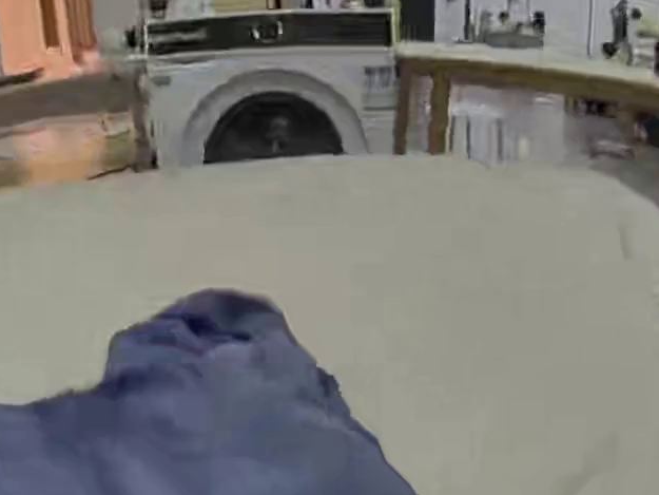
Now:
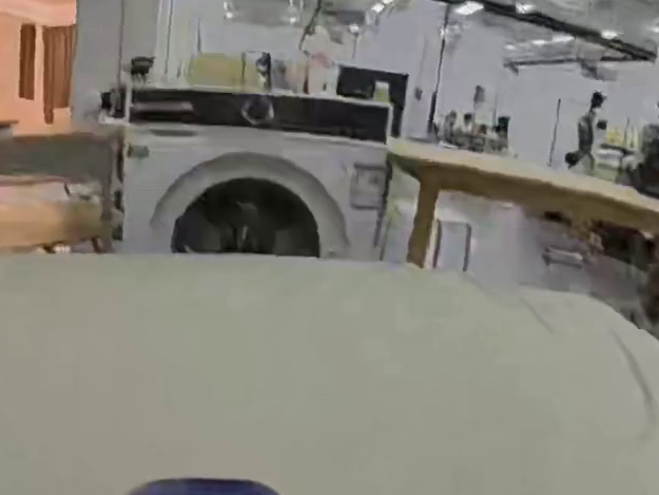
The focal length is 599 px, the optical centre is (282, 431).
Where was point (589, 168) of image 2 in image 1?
[627, 58]
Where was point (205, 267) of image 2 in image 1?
[223, 173]
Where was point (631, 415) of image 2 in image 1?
[605, 260]
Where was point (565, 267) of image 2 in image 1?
[610, 159]
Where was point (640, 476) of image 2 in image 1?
[601, 304]
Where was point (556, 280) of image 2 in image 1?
[598, 170]
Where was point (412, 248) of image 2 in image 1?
[432, 142]
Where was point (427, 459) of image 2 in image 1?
[403, 294]
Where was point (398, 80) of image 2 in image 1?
out of view
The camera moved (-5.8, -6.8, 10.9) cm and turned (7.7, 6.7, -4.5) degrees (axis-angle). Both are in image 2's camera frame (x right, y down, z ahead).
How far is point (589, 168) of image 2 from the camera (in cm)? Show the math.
Match in image 1: (627, 58)
Lens distortion: too large to triangulate
Depth ≈ 530.3 cm
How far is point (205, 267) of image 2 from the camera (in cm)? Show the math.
Match in image 1: (223, 173)
Lens distortion: too large to triangulate
Depth ≈ 86.0 cm
